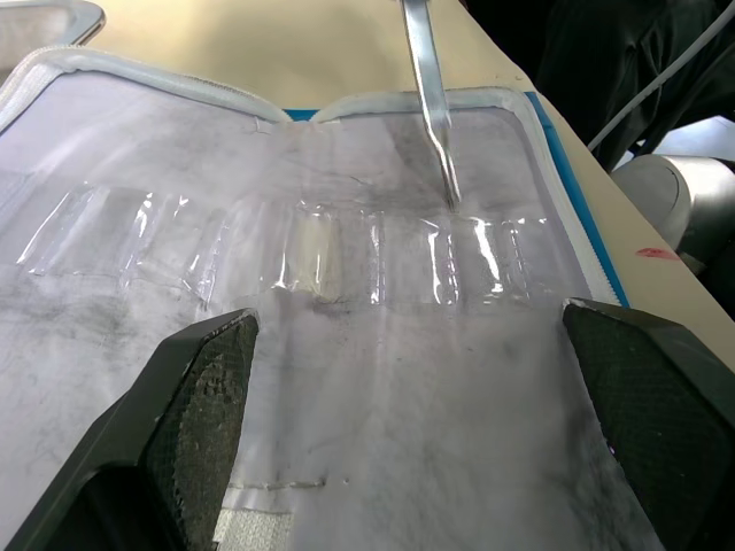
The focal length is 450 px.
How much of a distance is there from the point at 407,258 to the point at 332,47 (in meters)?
0.172

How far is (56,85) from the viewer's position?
0.537 feet

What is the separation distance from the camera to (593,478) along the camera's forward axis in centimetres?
8.4

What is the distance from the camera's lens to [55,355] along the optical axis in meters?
0.109

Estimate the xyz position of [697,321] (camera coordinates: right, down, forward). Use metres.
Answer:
(0.083, 0.012, 0.113)

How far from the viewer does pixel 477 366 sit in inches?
4.02

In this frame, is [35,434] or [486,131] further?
[486,131]

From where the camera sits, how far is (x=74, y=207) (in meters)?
0.135

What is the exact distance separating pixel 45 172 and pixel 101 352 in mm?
72

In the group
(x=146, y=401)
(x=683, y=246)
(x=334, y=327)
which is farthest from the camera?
(x=683, y=246)

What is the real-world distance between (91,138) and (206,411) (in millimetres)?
130

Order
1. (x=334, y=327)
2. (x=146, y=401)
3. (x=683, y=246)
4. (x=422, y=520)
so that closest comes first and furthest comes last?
(x=146, y=401)
(x=422, y=520)
(x=334, y=327)
(x=683, y=246)

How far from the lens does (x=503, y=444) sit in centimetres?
9.0

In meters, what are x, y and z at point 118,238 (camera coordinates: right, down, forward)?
(-0.076, -0.011, 0.136)

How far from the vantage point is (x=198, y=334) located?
0.077 meters

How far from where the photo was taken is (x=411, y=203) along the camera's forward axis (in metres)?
0.140

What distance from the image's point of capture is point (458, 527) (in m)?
0.081

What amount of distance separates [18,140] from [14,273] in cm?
5.4

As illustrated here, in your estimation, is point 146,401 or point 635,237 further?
point 635,237

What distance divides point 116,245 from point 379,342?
0.086m

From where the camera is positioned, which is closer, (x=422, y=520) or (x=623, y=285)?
(x=422, y=520)

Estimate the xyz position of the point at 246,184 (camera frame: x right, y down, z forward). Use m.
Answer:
(-0.041, -0.030, 0.151)

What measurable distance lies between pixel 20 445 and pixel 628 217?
167mm
